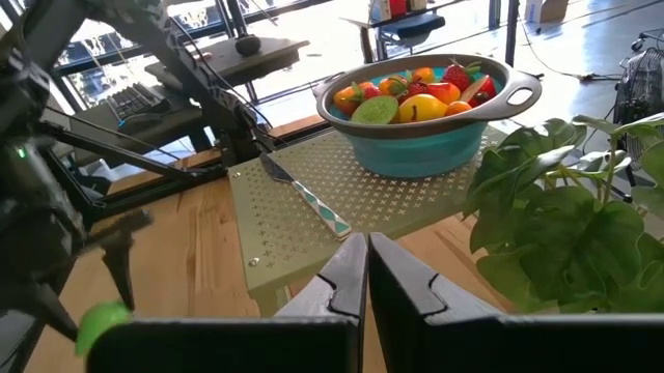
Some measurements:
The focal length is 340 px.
Is the point at x=640, y=19 nearer than 100cm to the camera or not?
A. Yes
B. No
=> B.
Compared with the point at x=502, y=338, is the point at x=325, y=87 closer to the camera?
A. No
B. Yes
=> A.
Would the point at x=642, y=144 be farther from the viewpoint than the point at x=225, y=147?
A. Yes
B. No
=> B.
ok so the point at x=432, y=141 and the point at x=606, y=26, which one is further away from the camera in this shot
A. the point at x=432, y=141
B. the point at x=606, y=26
=> B.
